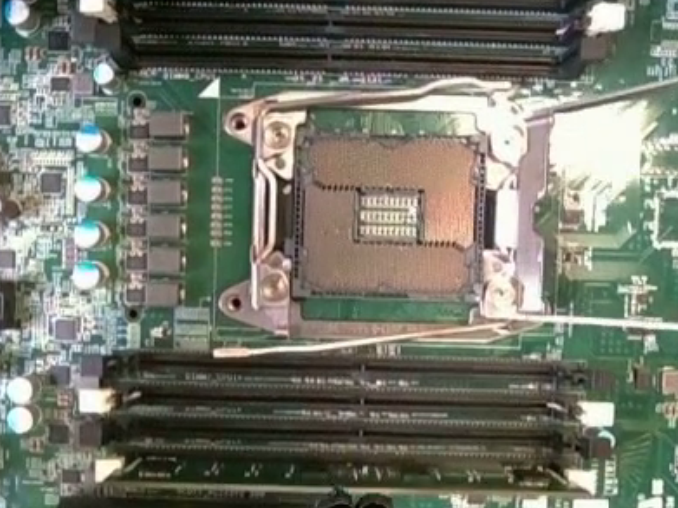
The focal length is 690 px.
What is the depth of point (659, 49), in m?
0.211
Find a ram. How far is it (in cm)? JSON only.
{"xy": [344, 467], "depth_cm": 21.6}
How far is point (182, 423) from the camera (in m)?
0.214
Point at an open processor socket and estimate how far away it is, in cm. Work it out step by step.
Pixel: (387, 214)
Edges: (487, 83), (492, 329)
Apparent size = √((492 - 487)² + (329 - 83)²) = 246 px
Physical size ≈ 7.6 cm
Depth = focal length × physical size / apparent size = 690 × 7.6 / 246 = 21.3 cm
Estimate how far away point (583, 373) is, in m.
0.211
